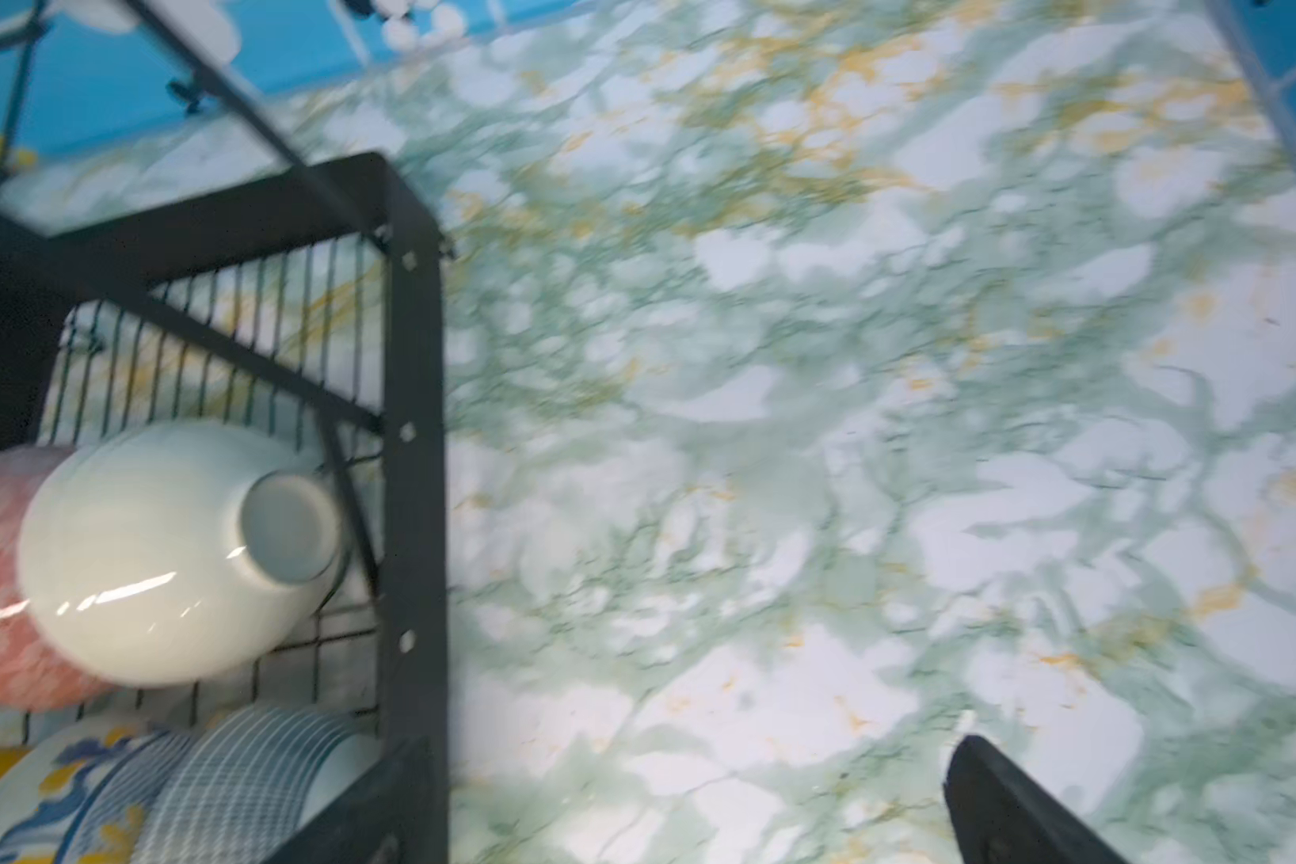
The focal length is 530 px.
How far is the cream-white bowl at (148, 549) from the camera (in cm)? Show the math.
Actual size ≈ 10.6 cm
Edges: (133, 431), (226, 670)
Size in pixels = √((226 − 133)² + (670 − 431)²) = 256 px
Distance = focal length × actual size / size in pixels = 530 × 10.6 / 256 = 21.9 cm
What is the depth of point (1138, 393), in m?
0.275
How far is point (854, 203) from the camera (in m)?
0.328
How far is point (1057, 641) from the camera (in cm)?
25.1
